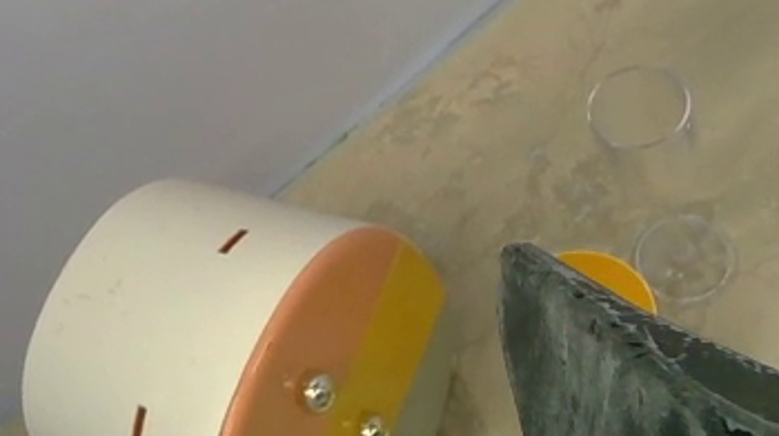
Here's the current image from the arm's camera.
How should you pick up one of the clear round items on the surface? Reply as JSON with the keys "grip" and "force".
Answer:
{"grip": "pinch it by opposite edges", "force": "light"}
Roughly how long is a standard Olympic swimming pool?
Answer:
50 metres
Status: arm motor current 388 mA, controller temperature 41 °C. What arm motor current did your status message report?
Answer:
388 mA
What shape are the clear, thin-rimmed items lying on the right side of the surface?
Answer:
They are round, like flat discs or rings.
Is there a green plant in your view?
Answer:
No, there isn't.
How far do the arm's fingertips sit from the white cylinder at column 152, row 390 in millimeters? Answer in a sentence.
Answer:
The white cylinder at column 152, row 390 lies roughly 350 mm from the fingertips.
